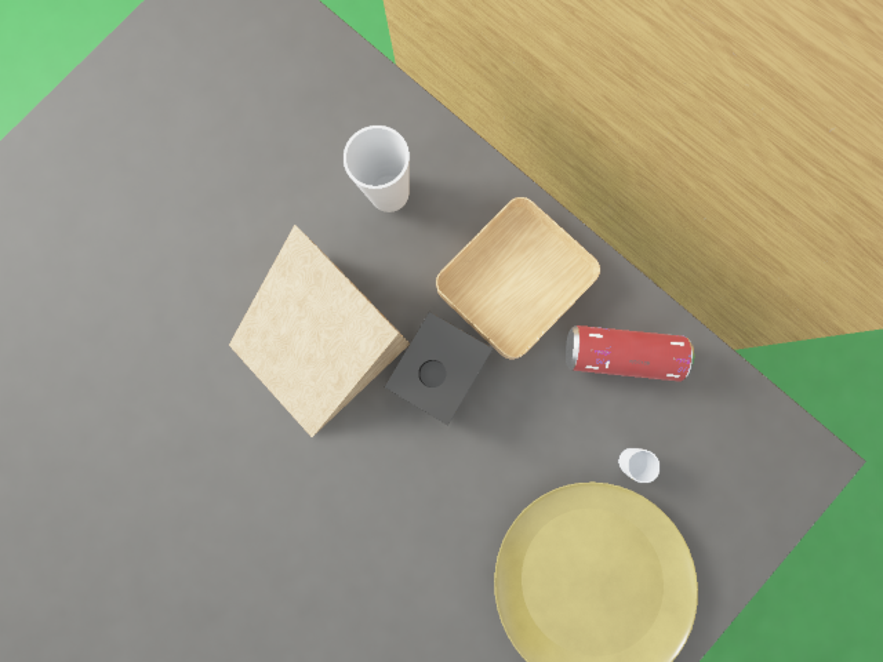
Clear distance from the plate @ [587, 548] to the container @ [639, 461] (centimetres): 1.4
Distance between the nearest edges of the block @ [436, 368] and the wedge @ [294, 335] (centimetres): 0.7
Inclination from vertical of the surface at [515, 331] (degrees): 90
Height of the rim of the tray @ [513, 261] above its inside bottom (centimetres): 2.8
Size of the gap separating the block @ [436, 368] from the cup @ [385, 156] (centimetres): 14.1
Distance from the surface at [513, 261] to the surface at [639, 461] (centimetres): 28.4
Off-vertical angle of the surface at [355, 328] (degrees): 54
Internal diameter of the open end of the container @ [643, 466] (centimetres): 3.4
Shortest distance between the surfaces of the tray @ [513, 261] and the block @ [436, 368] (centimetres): 0.7
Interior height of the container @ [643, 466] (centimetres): 3.1
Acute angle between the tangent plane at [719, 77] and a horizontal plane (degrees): 90
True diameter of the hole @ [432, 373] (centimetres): 3.1
